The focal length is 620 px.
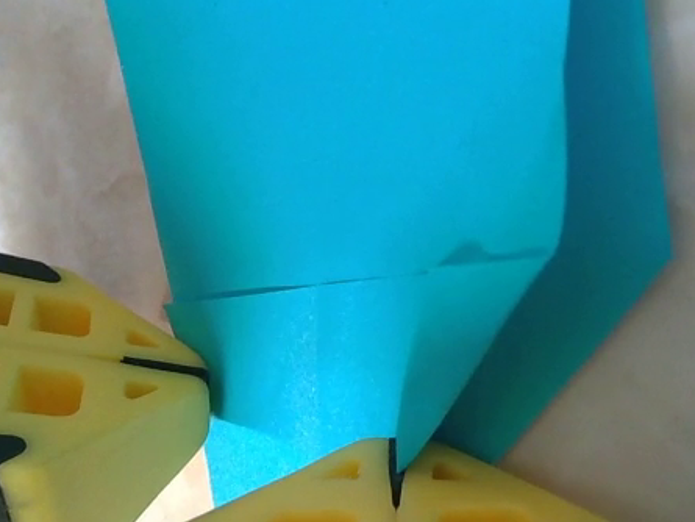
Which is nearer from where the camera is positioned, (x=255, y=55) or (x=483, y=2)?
(x=483, y=2)

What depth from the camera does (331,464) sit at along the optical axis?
8.2cm

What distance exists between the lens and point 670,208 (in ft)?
0.212

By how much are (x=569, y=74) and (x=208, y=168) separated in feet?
0.230

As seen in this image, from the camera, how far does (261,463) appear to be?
0.120m

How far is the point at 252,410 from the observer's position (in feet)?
0.388

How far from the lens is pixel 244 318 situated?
0.115m

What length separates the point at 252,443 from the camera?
0.121m

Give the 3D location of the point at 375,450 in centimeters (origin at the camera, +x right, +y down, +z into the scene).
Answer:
(0.4, 2.6, 8.6)

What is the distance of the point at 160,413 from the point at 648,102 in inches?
3.56

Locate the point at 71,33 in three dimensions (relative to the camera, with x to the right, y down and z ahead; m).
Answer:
(-0.063, -0.052, 0.144)

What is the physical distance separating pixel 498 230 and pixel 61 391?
0.078 meters

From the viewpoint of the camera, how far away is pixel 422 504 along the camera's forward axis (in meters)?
0.071

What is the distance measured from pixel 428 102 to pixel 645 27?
28 mm

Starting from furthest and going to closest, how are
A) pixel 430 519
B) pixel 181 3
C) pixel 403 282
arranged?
pixel 181 3, pixel 403 282, pixel 430 519

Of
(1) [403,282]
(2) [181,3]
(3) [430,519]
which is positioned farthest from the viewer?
(2) [181,3]

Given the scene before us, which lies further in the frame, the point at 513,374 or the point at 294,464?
the point at 294,464

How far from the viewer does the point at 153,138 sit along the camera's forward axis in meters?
0.126

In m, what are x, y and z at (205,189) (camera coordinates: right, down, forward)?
(-0.027, -0.013, 0.118)

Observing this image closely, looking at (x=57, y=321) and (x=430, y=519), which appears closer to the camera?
(x=430, y=519)

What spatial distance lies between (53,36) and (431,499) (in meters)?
0.138

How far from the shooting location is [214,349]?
0.123 meters

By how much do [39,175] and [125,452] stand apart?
0.309ft
